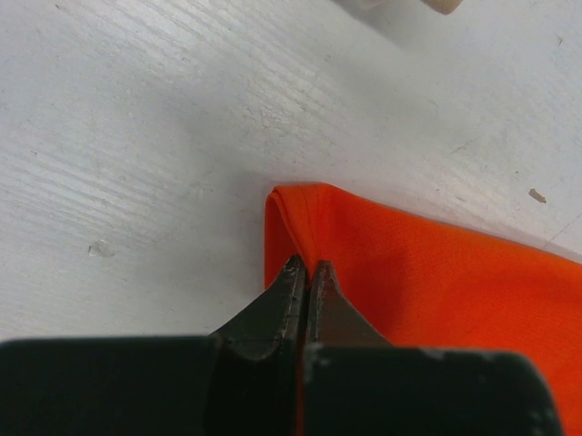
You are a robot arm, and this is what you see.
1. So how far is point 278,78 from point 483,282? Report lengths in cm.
13.6
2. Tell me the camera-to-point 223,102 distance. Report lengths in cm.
14.6
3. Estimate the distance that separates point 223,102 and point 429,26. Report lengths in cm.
8.5
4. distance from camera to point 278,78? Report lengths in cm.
14.7
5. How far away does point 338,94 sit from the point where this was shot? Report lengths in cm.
15.2
